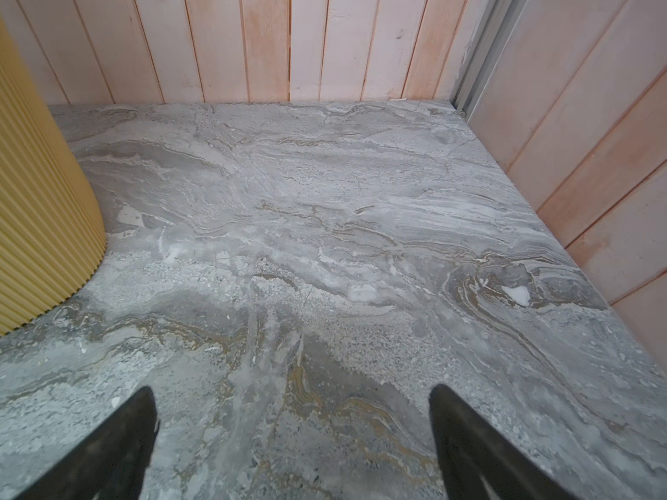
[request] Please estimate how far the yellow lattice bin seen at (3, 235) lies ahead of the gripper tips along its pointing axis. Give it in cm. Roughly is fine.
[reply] Estimated 9 centimeters.
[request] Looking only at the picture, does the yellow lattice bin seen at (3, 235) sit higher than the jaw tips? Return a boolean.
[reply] True.
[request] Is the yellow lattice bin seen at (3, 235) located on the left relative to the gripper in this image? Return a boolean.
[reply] true
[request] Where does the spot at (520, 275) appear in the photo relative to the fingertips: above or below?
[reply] In the photo, the spot at (520, 275) is above the fingertips.
